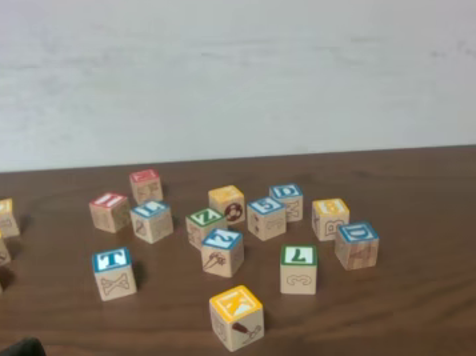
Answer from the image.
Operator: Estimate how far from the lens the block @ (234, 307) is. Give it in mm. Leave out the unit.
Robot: 311
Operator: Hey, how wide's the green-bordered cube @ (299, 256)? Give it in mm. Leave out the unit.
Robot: 29
